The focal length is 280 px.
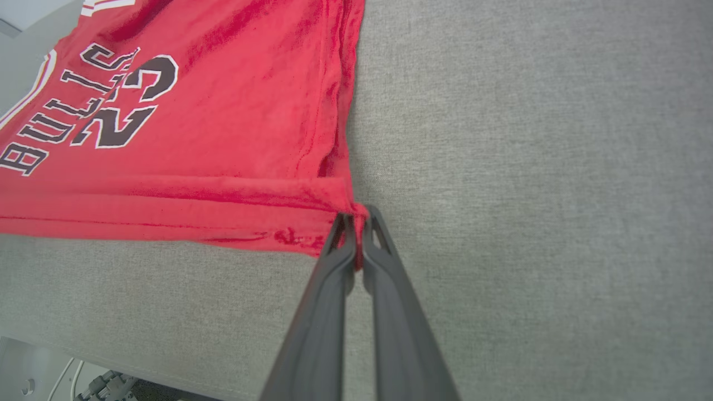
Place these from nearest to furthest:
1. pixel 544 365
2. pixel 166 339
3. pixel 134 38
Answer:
pixel 544 365, pixel 166 339, pixel 134 38

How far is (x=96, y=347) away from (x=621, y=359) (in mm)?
359

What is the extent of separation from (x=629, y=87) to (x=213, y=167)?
0.268m

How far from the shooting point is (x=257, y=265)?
0.593 ft

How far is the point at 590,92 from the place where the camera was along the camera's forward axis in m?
0.155

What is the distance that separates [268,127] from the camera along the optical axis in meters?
0.189

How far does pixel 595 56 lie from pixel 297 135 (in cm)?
19.3

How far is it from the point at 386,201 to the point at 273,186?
7.1cm

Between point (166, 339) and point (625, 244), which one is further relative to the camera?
point (166, 339)

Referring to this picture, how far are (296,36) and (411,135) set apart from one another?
0.119 meters

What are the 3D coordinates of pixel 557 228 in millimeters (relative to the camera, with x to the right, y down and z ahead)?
(111, 18, 145)

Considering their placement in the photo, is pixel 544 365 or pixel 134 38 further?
pixel 134 38

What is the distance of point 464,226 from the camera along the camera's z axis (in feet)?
0.507

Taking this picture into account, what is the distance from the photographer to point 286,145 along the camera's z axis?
0.181 m

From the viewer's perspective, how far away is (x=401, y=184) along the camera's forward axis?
6.57 inches

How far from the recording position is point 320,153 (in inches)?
6.71

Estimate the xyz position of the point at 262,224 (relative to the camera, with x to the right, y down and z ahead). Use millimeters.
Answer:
(-59, 18, 171)

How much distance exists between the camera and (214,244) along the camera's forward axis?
0.189 metres

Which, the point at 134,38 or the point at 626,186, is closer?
the point at 626,186

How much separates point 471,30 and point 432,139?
84mm

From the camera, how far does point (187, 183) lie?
0.605 ft

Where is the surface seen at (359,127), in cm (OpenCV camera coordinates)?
(0.3, -4.5, 18.1)

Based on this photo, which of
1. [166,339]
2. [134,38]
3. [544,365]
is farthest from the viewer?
[134,38]
